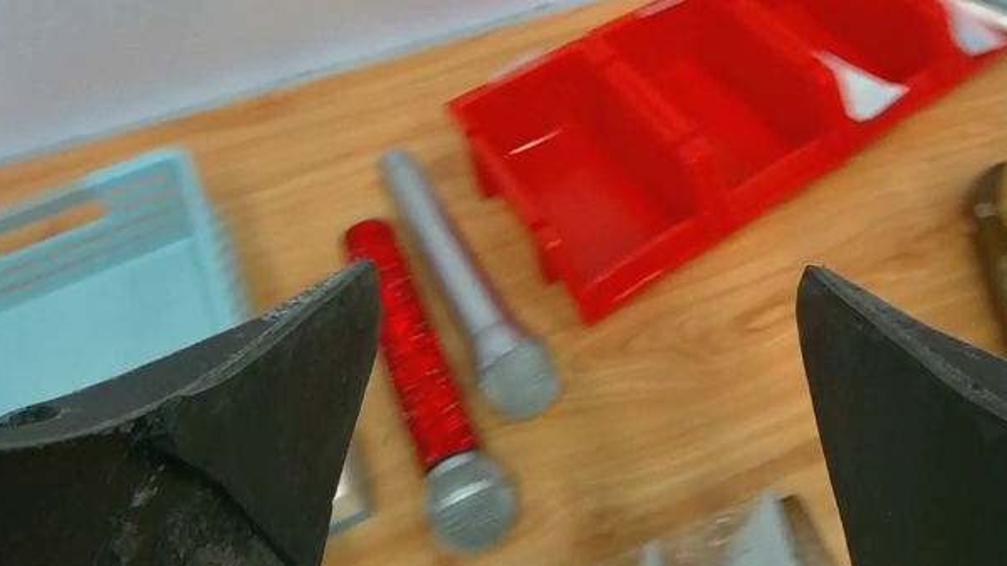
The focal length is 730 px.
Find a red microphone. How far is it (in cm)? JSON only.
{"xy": [470, 491], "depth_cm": 39.7}
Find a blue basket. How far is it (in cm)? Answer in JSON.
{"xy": [5, 330], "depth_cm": 50.4}
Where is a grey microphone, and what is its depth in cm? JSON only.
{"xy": [511, 360], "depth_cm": 44.2}
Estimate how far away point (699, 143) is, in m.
0.49
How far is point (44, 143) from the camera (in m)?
0.61
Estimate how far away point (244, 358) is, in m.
0.09
